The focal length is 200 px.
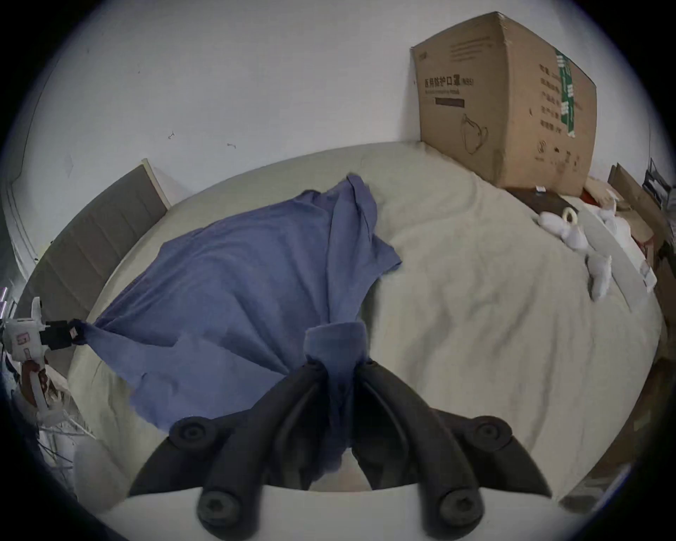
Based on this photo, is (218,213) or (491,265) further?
(218,213)

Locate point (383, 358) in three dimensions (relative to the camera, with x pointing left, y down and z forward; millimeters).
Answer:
(-43, 83, 176)

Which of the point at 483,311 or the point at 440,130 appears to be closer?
the point at 483,311

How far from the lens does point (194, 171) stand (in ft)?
2.767

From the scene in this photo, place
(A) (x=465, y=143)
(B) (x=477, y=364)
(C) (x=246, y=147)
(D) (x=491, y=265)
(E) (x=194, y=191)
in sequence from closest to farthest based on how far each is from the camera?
1. (B) (x=477, y=364)
2. (D) (x=491, y=265)
3. (A) (x=465, y=143)
4. (C) (x=246, y=147)
5. (E) (x=194, y=191)

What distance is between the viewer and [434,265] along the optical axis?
24.5cm

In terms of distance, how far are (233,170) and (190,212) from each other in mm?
378

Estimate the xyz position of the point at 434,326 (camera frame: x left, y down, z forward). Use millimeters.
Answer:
(-101, 58, 188)

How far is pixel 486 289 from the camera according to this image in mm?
204

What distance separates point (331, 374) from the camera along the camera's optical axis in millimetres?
91

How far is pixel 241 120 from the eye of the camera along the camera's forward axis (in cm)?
70.7

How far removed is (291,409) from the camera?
0.061m

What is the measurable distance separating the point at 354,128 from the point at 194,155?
85.2 centimetres

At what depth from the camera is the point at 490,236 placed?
26.5 cm

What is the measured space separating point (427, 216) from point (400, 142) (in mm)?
718

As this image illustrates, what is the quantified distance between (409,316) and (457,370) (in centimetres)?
7.6

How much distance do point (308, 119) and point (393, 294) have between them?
2.997 ft

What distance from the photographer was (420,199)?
1.207 ft

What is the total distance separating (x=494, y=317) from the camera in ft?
0.580

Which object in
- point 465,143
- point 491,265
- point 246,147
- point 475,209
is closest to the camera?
point 491,265

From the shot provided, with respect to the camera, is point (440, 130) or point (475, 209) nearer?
point (475, 209)

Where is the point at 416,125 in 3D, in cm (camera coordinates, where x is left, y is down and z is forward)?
(-38.7, -71.3, 76.5)

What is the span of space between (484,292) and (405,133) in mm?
936
